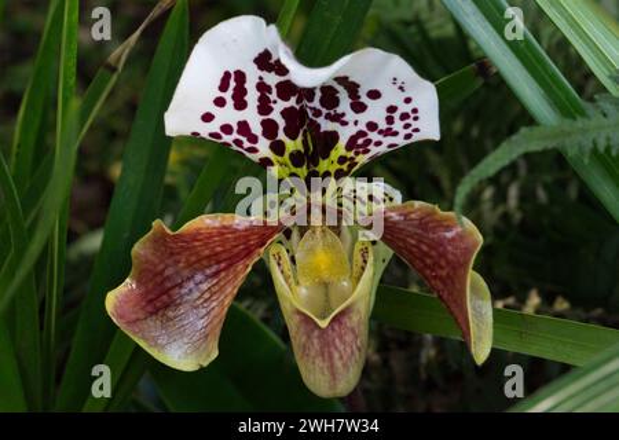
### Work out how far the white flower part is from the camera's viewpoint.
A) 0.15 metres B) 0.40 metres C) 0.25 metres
B

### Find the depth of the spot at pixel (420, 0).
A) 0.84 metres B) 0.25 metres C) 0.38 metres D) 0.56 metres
D

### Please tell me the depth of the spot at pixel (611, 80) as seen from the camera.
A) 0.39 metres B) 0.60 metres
A

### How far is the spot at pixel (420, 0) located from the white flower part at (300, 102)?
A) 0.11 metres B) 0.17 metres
B

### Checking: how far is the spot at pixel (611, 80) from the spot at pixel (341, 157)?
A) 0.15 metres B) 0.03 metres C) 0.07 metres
C

